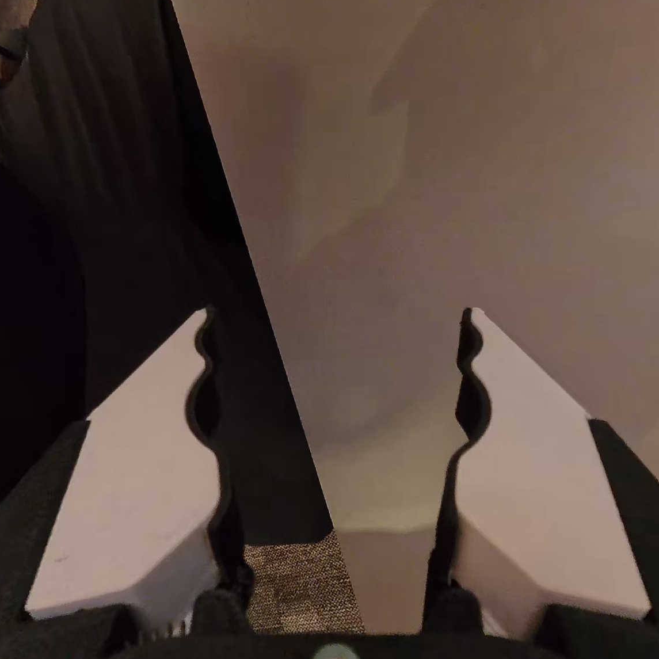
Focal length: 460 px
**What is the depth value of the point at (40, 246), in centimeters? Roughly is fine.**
roughly 36 cm

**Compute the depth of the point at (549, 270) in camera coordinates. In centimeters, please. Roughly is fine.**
roughly 18 cm

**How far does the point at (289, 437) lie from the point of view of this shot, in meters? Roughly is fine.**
roughly 0.29 m

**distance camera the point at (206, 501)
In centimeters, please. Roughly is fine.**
roughly 7 cm

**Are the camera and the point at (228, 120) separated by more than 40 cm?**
no

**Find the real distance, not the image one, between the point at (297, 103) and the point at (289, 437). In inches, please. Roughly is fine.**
roughly 8 in

